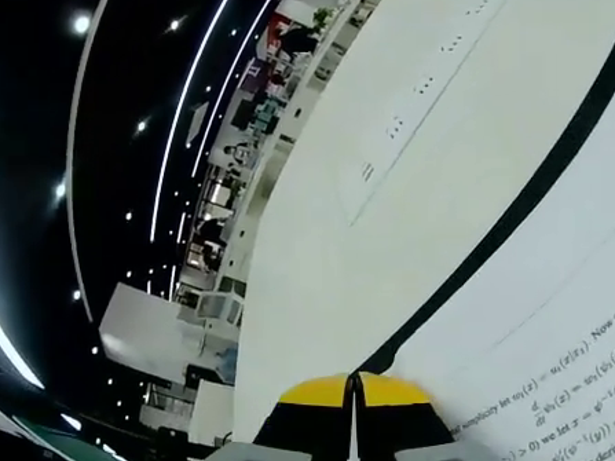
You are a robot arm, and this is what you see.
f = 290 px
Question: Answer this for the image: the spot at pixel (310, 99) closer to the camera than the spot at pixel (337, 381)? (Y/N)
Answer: N

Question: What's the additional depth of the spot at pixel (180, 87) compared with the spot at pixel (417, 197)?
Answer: Approximately 3.991 m

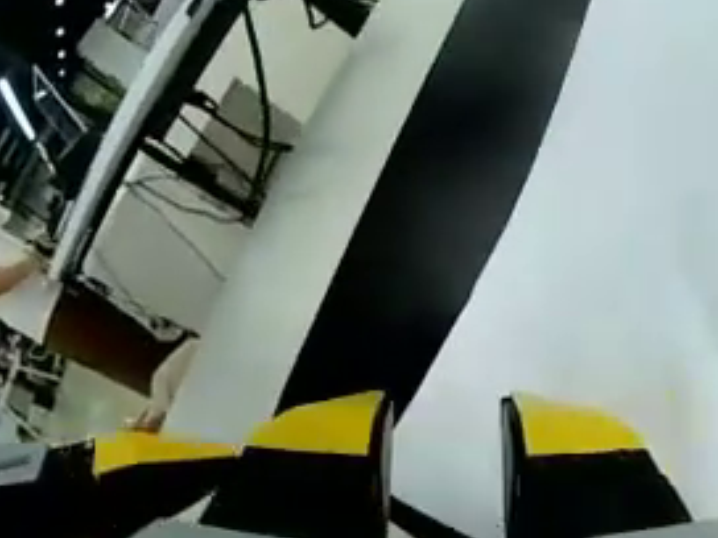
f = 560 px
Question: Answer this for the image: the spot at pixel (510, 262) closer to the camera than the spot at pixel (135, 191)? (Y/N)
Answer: Y

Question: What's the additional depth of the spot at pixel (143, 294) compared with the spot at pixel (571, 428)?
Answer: Approximately 1.553 m

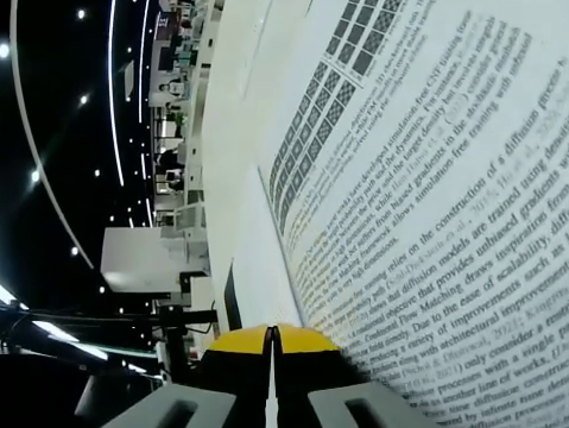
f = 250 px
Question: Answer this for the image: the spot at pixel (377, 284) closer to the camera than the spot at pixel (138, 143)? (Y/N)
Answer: Y

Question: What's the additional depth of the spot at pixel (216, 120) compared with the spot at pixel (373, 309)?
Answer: Approximately 0.428 m

